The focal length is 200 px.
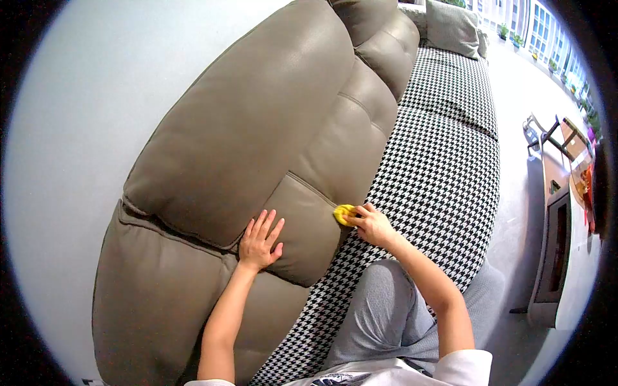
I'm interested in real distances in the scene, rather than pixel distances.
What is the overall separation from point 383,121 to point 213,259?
26.11 inches

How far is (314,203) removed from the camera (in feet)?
1.73

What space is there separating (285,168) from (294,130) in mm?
95

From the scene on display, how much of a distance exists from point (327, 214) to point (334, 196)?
54mm

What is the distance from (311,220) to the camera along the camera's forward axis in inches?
21.13

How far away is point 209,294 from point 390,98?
851 millimetres

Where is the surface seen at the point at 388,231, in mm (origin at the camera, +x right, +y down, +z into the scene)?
(211, 105, 463)

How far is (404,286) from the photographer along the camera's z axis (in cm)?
38.9

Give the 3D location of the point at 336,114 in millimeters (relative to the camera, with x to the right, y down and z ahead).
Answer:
(86, -207, 514)

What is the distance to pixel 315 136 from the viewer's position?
494 mm

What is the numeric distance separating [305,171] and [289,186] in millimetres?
58

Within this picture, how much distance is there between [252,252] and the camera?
0.46 m

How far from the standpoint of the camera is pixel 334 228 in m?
0.55

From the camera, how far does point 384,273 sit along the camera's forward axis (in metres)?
0.42

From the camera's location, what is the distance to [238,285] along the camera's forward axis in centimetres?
42.2

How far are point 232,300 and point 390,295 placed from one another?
373 millimetres

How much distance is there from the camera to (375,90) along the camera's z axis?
0.60 m

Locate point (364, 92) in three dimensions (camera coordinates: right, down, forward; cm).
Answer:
(19.4, -32.0, 57.2)
